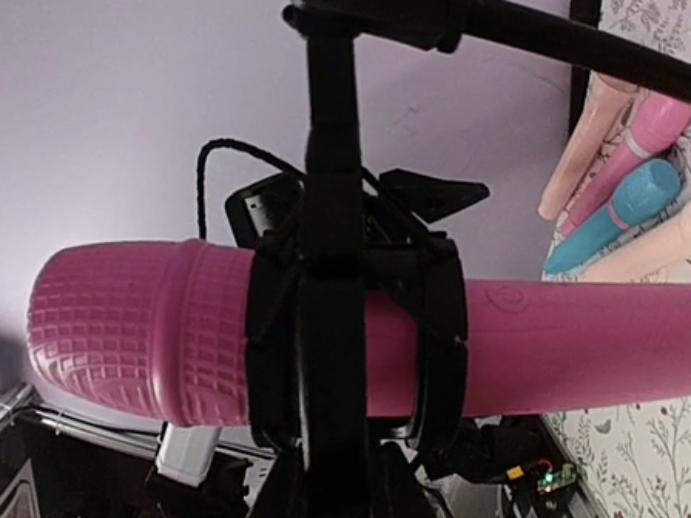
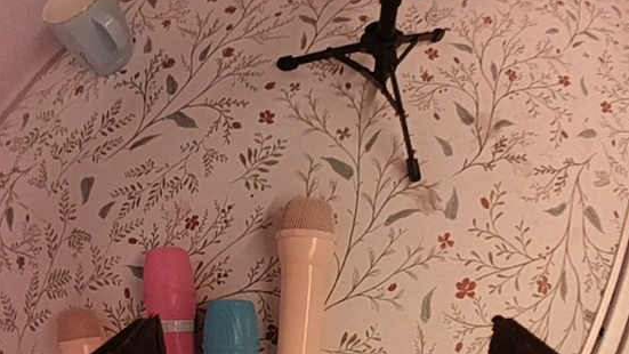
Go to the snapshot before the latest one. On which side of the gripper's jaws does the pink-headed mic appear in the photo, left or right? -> right
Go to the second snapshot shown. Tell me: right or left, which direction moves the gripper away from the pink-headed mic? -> right
